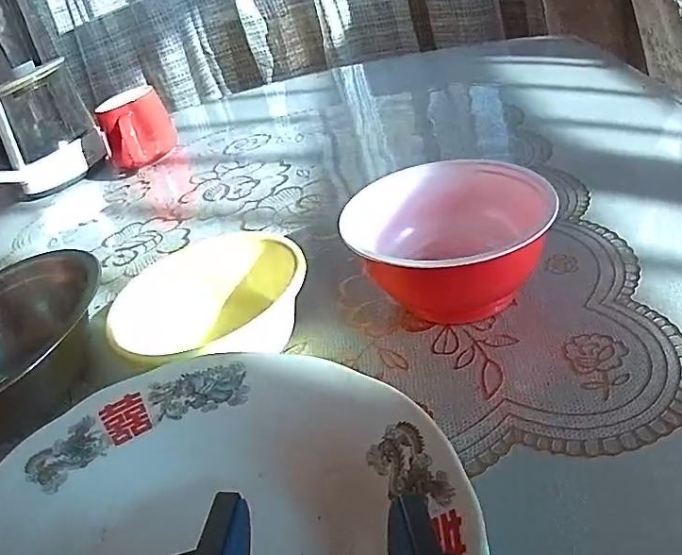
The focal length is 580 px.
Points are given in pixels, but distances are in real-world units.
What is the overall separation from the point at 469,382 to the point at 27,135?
690mm

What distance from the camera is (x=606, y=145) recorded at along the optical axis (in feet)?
1.486

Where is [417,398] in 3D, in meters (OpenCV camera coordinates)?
(0.036, 0.056, 0.265)

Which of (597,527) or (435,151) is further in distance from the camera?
(435,151)

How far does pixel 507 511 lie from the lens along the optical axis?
204 mm

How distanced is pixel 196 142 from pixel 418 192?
44.0cm

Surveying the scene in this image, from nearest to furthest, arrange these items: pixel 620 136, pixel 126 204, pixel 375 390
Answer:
pixel 375 390 < pixel 620 136 < pixel 126 204

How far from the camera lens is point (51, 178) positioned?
70.1 cm

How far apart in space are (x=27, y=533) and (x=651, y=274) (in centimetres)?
34.0

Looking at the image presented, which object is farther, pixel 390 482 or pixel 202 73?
pixel 202 73

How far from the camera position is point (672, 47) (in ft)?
2.533

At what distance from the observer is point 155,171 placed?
0.653 m

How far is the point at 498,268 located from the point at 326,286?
0.128 metres

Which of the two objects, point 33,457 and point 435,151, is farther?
point 435,151

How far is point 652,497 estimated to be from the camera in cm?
19.0

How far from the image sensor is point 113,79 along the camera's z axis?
3.604 feet

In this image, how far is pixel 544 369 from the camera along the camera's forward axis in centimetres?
26.1

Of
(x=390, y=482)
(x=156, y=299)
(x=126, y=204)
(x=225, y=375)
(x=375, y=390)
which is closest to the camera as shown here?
(x=390, y=482)

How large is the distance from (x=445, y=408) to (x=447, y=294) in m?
0.055

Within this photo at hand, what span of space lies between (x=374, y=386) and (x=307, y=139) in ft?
1.458

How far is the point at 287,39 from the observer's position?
3.563ft

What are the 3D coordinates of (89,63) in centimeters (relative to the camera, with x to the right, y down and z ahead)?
(-51.5, -46.2, 107.8)

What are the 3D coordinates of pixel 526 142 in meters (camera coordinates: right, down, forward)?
(0.161, -0.120, 0.481)
